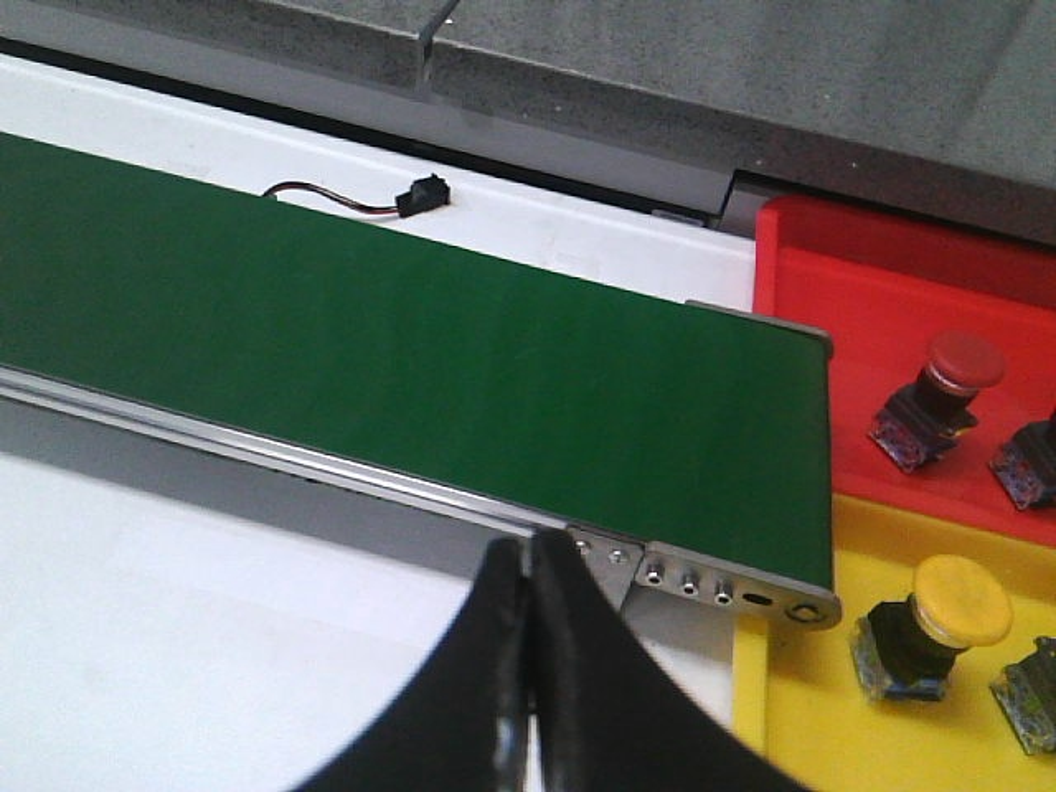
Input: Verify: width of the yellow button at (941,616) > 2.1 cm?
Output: Yes
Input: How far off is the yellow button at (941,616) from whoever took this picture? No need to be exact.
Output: About 32 cm
